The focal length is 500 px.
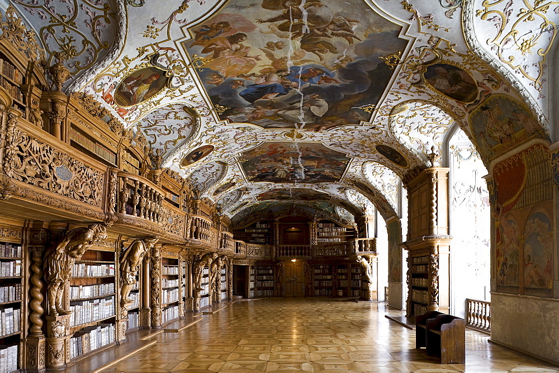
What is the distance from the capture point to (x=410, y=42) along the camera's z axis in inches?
329

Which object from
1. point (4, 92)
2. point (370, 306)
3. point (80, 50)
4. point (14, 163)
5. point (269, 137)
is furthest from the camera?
point (370, 306)

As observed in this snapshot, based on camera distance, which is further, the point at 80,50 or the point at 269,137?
the point at 269,137

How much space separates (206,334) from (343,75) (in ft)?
23.0

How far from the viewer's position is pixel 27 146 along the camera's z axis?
5719mm

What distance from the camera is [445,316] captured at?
9.09 meters

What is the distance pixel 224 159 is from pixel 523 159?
1011cm

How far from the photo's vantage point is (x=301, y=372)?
780 cm

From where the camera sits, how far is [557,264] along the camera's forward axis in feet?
25.8

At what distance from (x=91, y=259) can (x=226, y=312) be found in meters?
8.84

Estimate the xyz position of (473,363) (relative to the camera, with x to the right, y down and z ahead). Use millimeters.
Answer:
(3190, 2915, 8242)

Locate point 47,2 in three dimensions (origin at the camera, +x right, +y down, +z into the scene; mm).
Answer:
(-3299, -2616, 7129)

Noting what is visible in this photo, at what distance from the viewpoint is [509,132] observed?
9.24 metres

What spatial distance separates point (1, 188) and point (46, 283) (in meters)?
3.13

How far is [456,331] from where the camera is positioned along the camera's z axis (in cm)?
841

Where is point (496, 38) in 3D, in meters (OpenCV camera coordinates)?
(3.41, -2.32, 7.88)

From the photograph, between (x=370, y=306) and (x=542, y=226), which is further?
(x=370, y=306)

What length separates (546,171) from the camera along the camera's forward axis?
27.3ft

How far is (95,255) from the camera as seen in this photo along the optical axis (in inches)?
414

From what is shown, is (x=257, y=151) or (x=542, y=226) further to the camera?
(x=257, y=151)

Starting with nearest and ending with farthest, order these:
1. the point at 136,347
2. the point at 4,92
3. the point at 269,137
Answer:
the point at 4,92 → the point at 136,347 → the point at 269,137

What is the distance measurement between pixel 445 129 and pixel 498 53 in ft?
17.2

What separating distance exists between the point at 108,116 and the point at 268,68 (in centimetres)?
341
